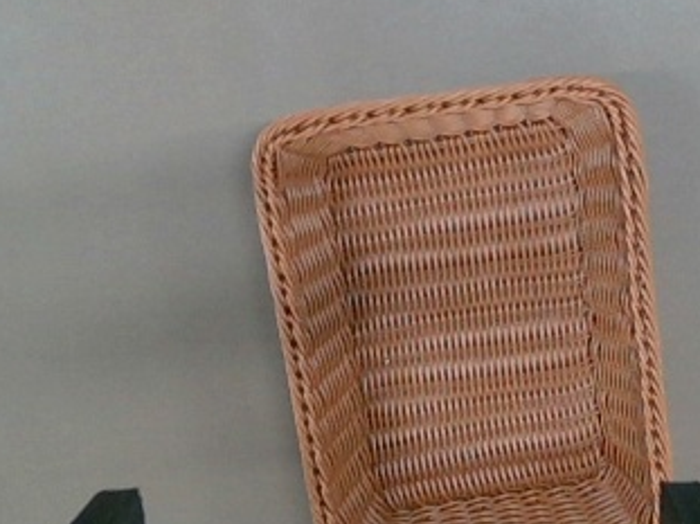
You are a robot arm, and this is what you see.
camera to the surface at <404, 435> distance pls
65.5 cm.
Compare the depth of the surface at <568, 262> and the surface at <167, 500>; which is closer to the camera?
The surface at <568, 262>.
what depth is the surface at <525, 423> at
64.0 cm.
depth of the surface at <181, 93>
61.3 cm.
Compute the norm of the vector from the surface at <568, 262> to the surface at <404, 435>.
17.7 cm.
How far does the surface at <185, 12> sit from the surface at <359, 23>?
11.9 cm.
